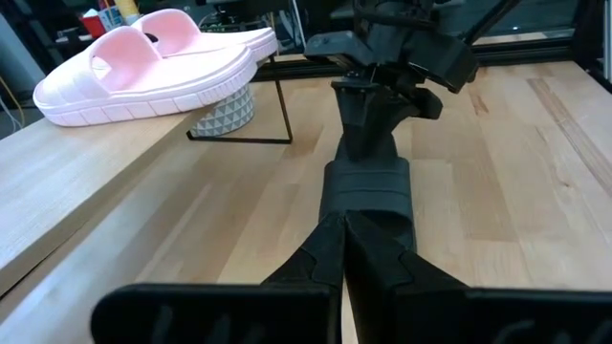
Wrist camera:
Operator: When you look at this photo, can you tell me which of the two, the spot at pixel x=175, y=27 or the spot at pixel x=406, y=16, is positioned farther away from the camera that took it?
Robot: the spot at pixel x=175, y=27
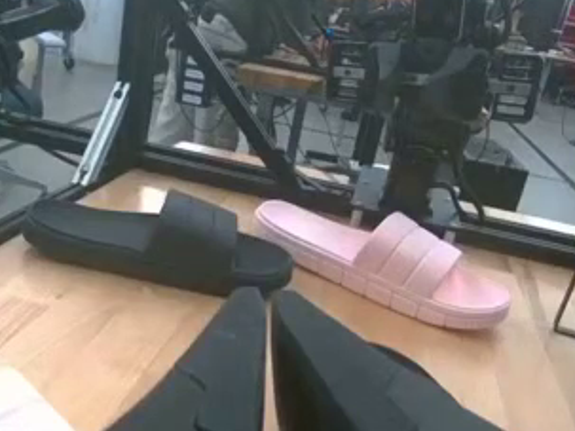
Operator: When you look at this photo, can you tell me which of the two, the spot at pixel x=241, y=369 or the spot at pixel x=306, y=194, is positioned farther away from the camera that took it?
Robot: the spot at pixel x=306, y=194
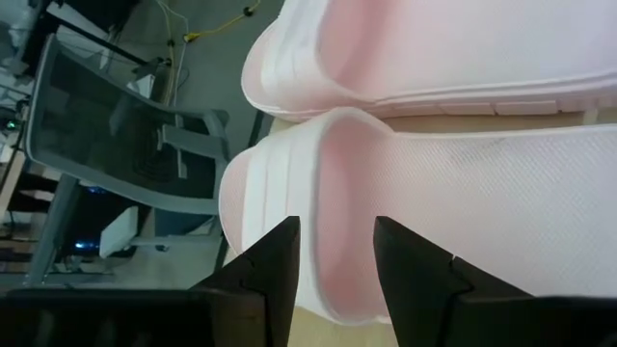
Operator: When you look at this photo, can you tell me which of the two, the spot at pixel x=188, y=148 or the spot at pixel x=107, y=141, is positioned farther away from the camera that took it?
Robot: the spot at pixel x=188, y=148
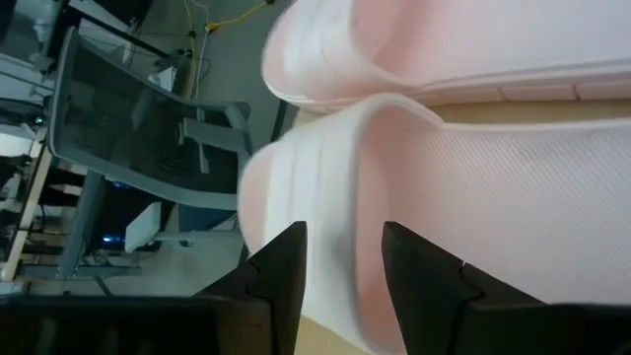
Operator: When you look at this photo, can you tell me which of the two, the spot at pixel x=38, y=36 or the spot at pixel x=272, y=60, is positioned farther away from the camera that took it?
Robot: the spot at pixel x=38, y=36
